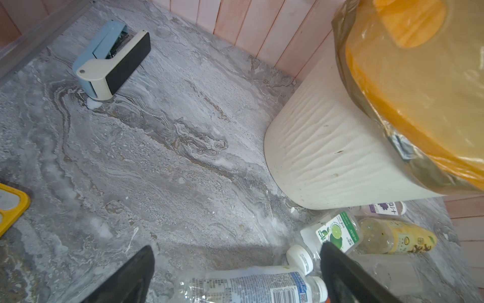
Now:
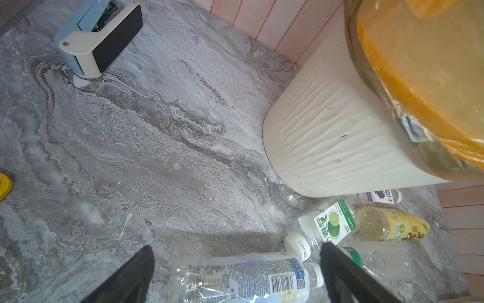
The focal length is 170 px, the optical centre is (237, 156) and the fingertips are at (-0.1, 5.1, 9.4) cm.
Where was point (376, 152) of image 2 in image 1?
[372, 168]
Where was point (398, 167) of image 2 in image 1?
[394, 181]
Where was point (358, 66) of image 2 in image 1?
[349, 88]
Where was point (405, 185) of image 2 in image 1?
[404, 198]
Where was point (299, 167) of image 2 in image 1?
[299, 180]
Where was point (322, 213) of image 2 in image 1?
[324, 226]
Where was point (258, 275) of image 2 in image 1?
[260, 289]
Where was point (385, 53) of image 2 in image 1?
[373, 78]
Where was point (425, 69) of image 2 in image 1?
[409, 93]
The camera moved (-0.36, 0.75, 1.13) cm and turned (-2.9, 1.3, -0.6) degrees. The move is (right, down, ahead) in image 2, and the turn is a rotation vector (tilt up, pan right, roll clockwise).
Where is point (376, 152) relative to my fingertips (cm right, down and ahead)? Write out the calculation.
In image 1: (372, 168)
Lens distortion: small
With the camera's turn undone = (372, 168) rotated by (2.9, -1.3, 0.6) degrees = (365, 161)
Shift in x = 365 − 376 = -11 px
Pixels from centre = 365 − 237 = 128 px
Depth = (focal length × move right − pixels from centre × move ahead) / shift = (170 × (-0.36) − 128 × 1.13) / (-11) = (-61.2 − 144.64) / (-11) = -205.84 / (-11) = 18.7 cm
Right of the camera = (x − centre x) × depth / focal length = (376 − 237) × 18.7 / 170 = 15.3 cm
Down from the camera = (y − centre y) × depth / focal length = (152 − 156) × 18.7 / 170 = -0.4 cm
Offset = (right, down, depth) − fingertips = (15.3, -0.4, 18.7) − (-0.1, 5.1, 9.4) = (15.4, -5.5, 9.3) cm
Between the fingers? no
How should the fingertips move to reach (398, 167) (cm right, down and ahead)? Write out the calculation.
In image 1: (394, 181)
Lens distortion: small
With the camera's turn undone = (394, 181) rotated by (2.9, -1.3, 0.6) degrees = (386, 173)
Shift in x = 386 − 398 = -12 px
Pixels from centre = 386 − 237 = 149 px
Depth = (focal length × move right − pixels from centre × move ahead) / shift = (170 × (-0.36) − 149 × 1.13) / (-12) = (-61.2 − 168.37) / (-12) = -229.57 / (-12) = 19.1 cm
Right of the camera ≈ 18.2 cm
Down from the camera ≈ 1.1 cm
Offset = (right, down, depth) − fingertips = (18.2, 1.1, 19.1) − (-0.1, 5.1, 9.4) = (18.3, -4.0, 9.7) cm
Between the fingers? no
